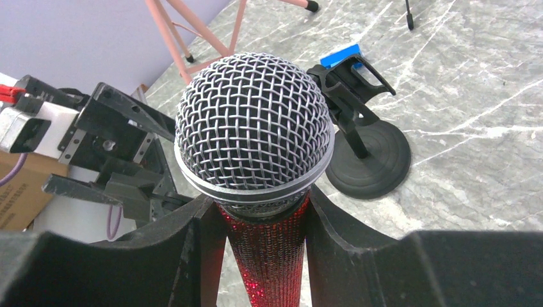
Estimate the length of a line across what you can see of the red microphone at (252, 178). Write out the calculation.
Real size ≈ 4.2 cm
Opposite edges: (177, 162), (307, 190)
Size in the image = sqrt((307 - 177)^2 + (190 - 162)^2) = 133 px
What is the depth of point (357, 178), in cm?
36.4
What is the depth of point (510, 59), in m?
0.340
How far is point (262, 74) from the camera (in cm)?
8.2
